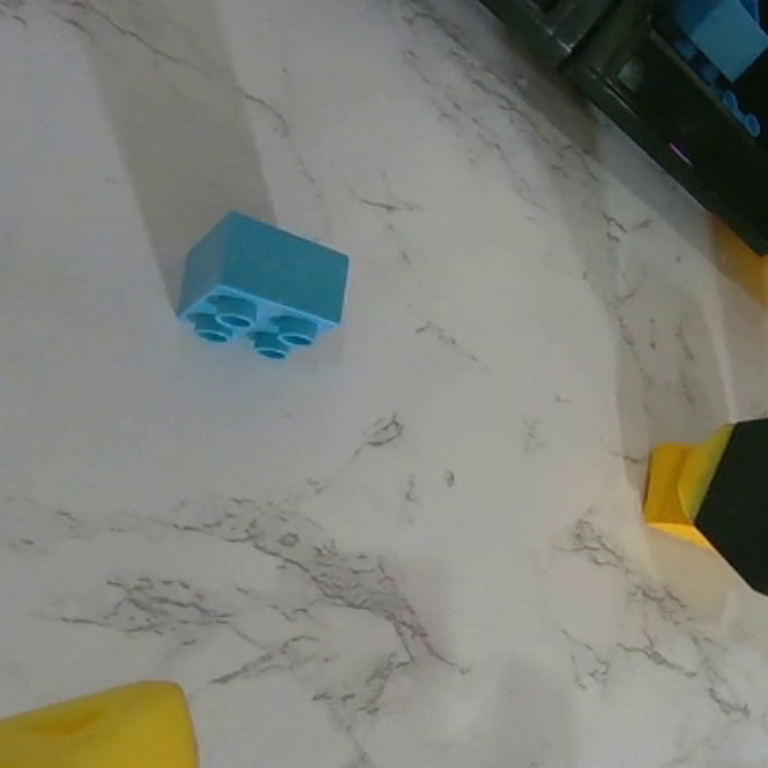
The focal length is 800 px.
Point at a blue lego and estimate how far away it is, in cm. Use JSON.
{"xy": [263, 286], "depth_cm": 18.7}
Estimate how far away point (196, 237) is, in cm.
21.0
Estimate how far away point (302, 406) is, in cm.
22.5
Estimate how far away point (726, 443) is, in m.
0.26
